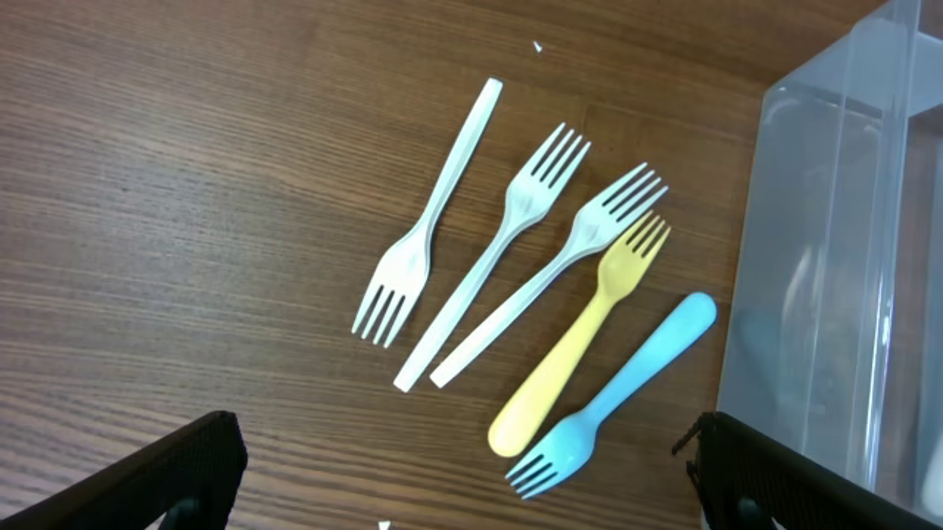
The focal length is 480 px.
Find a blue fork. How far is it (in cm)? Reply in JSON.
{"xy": [562, 451], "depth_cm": 24.8}
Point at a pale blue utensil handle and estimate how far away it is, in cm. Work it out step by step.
Position in the image: (693, 317)
Endpoints: (591, 418), (711, 299)
Apparent size = √((711 − 591)² + (418 − 299)²) = 169 px
Physical size ≈ 10.0 cm
Distance = focal length × physical size / apparent size = 480 × 10.0 / 169 = 28.4 cm
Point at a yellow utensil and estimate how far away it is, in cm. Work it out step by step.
Position in the image: (629, 255)
Endpoints: (498, 452), (656, 216)
Apparent size = √((656 − 498)² + (452 − 216)²) = 284 px
Physical size ≈ 16.4 cm
Distance = focal length × physical size / apparent size = 480 × 16.4 / 284 = 27.7 cm
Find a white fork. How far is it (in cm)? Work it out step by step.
Position in the image: (535, 189)
Endpoints: (400, 389), (572, 132)
Apparent size = √((572 − 400)² + (389 − 132)²) = 309 px
Physical size ≈ 17.8 cm
Distance = focal length × physical size / apparent size = 480 × 17.8 / 309 = 27.7 cm
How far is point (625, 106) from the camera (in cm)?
29.6
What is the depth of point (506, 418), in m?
0.25
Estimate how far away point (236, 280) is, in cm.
24.3
